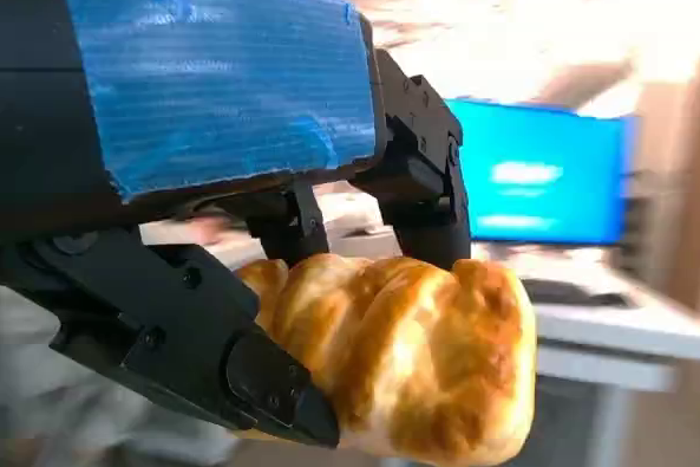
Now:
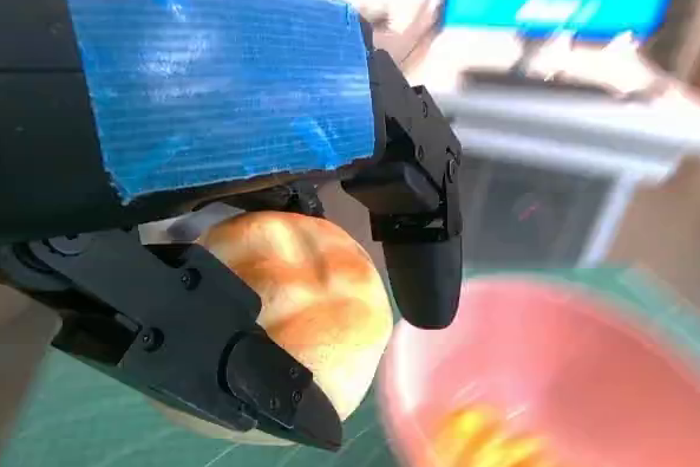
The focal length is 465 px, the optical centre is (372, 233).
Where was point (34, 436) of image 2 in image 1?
out of view
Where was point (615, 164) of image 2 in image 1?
[603, 368]
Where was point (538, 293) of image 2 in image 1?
out of view
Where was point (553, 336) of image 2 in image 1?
out of view
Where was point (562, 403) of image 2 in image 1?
out of view
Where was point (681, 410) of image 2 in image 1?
out of view
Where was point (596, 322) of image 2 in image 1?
out of view
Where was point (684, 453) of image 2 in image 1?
out of view
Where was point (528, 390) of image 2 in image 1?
out of view
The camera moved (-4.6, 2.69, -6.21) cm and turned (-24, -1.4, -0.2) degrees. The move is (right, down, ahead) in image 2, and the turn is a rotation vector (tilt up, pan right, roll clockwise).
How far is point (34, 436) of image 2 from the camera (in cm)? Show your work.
Match in image 1: out of view, so can't triangulate
Depth by eye ~ 29.2 cm
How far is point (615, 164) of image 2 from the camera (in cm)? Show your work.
Match in image 1: (603, 368)
Lens distortion: small
With the camera's turn undone = (603, 368) rotated by (24, 1.4, 0.2) degrees = (610, 170)
Disparity in y = 170 - 164 = 6 px, too small to triangulate
Depth by eye ~ 107.2 cm
